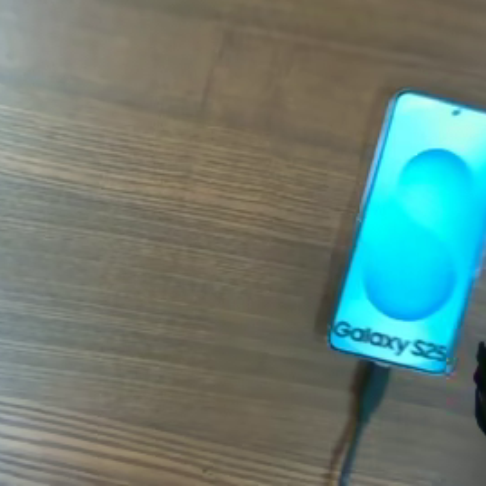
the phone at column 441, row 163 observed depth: 31.4 centimeters
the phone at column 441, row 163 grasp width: 7.1 centimeters
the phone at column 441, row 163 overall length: 14.5 centimeters
